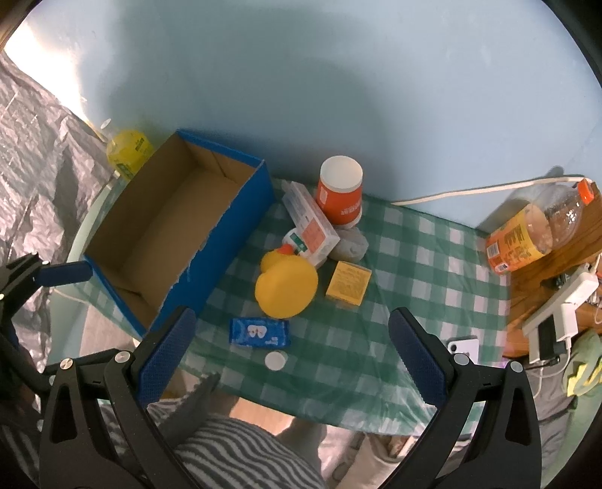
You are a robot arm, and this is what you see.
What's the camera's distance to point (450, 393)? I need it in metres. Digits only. 0.049
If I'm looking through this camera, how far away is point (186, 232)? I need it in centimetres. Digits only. 44.3
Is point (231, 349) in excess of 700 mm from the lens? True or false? false
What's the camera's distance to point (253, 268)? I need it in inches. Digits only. 15.7
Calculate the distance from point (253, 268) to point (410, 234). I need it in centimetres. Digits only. 29.3
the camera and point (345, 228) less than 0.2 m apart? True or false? false
